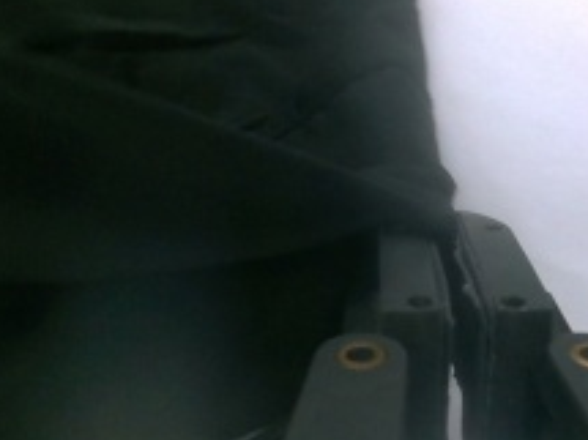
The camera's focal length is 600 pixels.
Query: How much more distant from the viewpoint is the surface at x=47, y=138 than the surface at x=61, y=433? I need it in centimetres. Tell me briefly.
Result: It's 6.4 cm deeper.
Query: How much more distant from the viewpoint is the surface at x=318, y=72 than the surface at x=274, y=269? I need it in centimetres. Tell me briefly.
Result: It's 4.6 cm deeper.
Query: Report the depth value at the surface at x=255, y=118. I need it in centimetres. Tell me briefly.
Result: Close to 18.8 cm.
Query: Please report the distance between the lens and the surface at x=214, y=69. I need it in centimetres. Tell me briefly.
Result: The depth is 20.2 cm.
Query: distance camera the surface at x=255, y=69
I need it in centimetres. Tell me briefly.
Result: Estimated at 20.1 cm.
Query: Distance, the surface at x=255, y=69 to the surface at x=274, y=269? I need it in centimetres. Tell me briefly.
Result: Approximately 8.0 cm.
